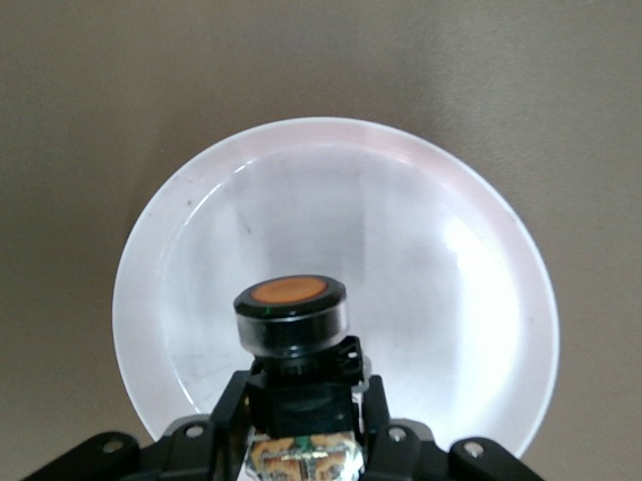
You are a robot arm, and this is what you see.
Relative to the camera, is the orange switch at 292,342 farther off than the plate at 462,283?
no

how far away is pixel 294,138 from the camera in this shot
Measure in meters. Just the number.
0.17

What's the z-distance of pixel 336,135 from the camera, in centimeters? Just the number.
17

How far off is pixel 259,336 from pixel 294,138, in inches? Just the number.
3

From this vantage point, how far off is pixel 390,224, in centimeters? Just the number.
18

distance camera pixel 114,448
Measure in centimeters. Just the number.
11

